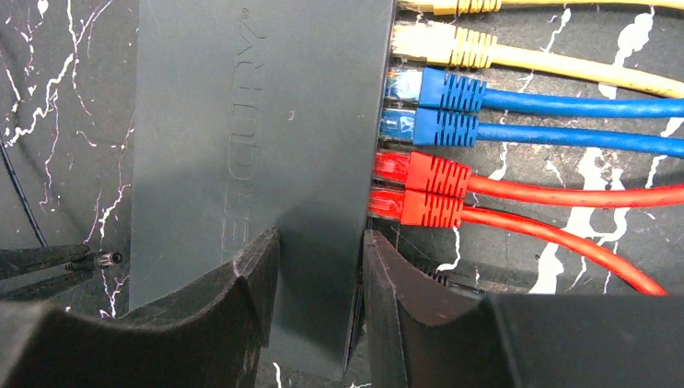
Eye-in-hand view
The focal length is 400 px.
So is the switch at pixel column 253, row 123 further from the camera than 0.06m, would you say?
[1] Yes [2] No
1
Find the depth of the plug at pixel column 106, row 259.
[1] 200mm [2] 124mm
1
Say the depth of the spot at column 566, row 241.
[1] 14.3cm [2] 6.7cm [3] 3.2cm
1
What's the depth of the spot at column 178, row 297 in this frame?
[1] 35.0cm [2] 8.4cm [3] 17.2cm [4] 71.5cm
2
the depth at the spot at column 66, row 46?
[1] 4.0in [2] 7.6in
2
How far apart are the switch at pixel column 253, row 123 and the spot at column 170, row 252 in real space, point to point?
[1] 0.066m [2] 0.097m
1
